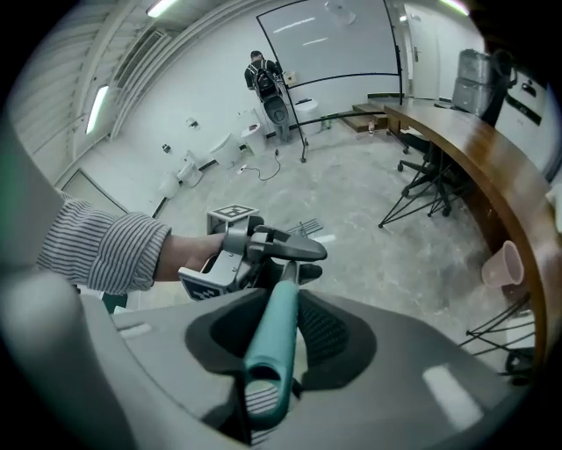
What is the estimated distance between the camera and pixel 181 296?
1102 mm

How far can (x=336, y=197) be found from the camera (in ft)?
3.515

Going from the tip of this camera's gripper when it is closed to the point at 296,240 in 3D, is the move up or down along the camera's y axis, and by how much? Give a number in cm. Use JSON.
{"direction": "up", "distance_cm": 3.2}

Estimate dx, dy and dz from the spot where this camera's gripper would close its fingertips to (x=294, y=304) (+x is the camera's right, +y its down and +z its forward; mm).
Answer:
(17, 13, -6)

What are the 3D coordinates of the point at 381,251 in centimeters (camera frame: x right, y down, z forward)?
(62.6, 16.8, 71.7)

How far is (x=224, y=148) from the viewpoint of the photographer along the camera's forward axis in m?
2.055

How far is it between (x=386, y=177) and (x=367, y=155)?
1.373 ft

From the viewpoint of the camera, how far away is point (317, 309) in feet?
0.259

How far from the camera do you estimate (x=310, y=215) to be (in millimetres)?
1067

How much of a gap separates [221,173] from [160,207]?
2.449 metres

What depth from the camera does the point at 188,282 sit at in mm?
124

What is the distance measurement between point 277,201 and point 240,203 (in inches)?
20.23

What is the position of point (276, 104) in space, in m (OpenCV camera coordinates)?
(-0.094, -1.817, 1.579)

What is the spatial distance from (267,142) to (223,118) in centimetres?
111.9

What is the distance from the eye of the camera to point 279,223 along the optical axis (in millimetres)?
1135

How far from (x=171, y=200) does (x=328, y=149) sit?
3.786 m

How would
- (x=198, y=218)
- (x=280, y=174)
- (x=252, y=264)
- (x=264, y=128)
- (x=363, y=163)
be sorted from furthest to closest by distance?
(x=264, y=128)
(x=198, y=218)
(x=280, y=174)
(x=363, y=163)
(x=252, y=264)

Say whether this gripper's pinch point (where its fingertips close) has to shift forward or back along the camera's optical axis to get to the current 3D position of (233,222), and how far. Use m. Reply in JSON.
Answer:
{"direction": "forward", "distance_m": 0.071}

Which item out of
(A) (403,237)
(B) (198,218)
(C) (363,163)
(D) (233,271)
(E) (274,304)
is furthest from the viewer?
(B) (198,218)

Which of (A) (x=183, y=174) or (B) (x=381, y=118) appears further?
(A) (x=183, y=174)

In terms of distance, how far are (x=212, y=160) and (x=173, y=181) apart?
1.290 meters

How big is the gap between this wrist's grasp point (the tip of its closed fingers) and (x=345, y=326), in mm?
65

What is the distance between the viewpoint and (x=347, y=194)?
1047 mm

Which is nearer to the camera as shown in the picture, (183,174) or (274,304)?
(274,304)

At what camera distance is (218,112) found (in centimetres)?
206.9

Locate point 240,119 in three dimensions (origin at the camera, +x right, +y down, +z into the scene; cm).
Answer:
(-77.7, -193.6, 200.0)

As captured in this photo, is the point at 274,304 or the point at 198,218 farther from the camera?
the point at 198,218
